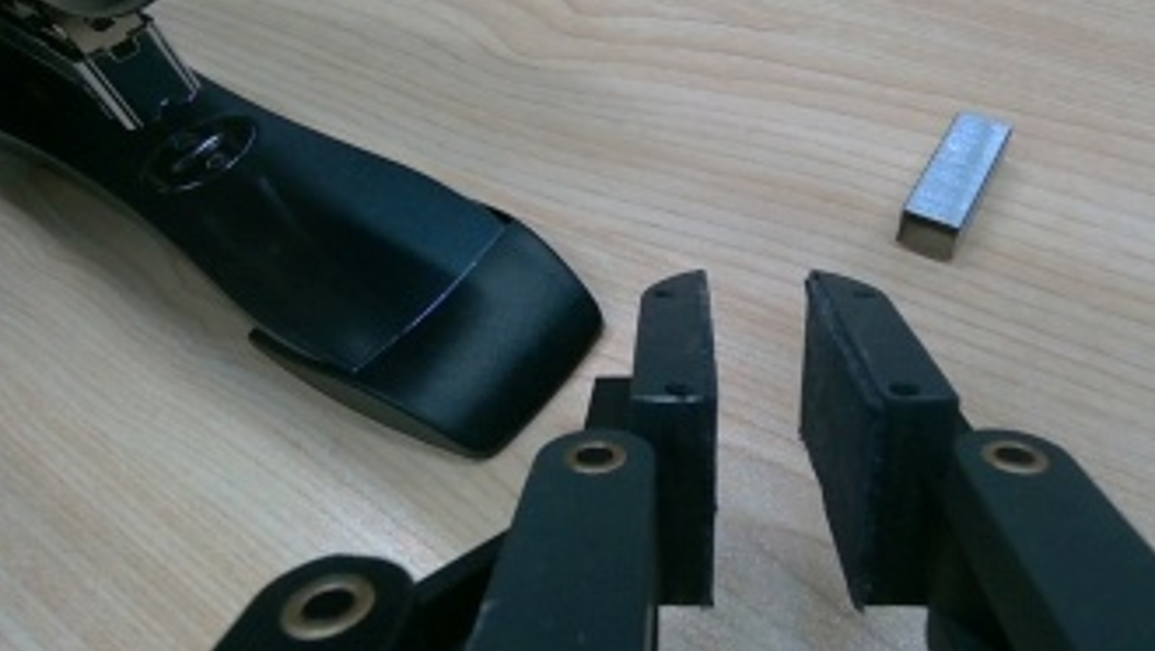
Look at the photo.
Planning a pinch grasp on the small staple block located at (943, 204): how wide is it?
Roughly 0.5 inches.
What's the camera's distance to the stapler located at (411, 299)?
Roughly 5.8 inches.
